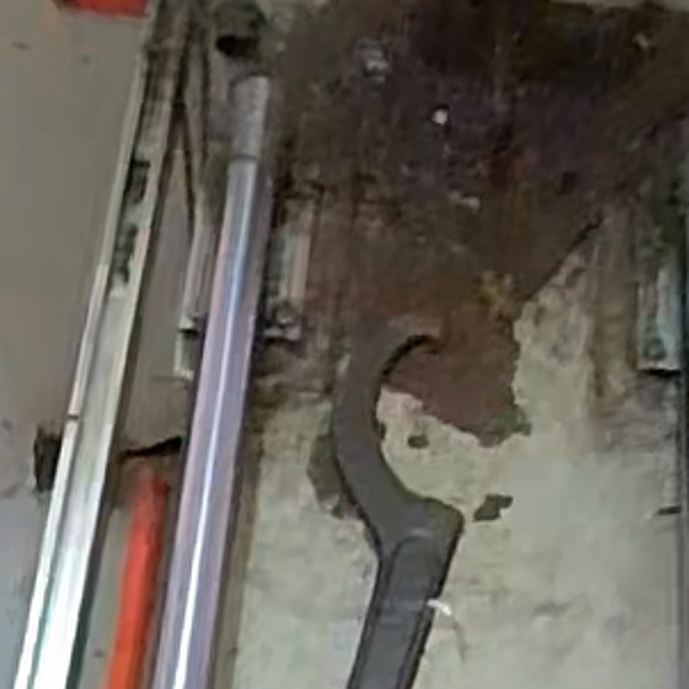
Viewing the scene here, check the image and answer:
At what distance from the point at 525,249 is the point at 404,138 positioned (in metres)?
0.091

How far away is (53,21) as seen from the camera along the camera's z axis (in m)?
0.932

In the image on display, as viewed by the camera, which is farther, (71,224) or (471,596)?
(71,224)

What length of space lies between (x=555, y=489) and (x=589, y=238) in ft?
0.491

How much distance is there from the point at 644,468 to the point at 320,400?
0.165 meters

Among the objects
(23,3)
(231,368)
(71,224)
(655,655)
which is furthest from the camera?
(71,224)

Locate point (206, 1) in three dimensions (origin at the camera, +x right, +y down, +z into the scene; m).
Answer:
(-0.080, -0.200, 0.875)

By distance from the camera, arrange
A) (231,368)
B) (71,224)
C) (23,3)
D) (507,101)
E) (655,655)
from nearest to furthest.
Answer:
(655,655) < (231,368) < (507,101) < (23,3) < (71,224)

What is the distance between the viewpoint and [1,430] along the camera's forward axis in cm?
141.9

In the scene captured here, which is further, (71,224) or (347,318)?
(71,224)

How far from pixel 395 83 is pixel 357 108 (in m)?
0.027

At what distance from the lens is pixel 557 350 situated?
73.5 cm

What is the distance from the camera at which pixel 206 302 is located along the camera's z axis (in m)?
0.741

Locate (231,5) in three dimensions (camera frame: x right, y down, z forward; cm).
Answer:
(-6.5, -19.7, 87.1)

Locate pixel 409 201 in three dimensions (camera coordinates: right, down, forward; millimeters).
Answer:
(36, -76, 782)

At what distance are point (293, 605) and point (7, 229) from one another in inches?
25.93

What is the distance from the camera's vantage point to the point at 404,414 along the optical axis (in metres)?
0.720

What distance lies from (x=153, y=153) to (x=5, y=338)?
0.617 meters

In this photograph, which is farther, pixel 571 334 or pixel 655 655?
pixel 571 334

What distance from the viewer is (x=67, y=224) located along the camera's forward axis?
47.60 inches

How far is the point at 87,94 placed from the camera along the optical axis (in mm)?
1016

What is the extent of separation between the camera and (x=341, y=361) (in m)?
0.725

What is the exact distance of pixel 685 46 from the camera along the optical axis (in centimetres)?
82.2
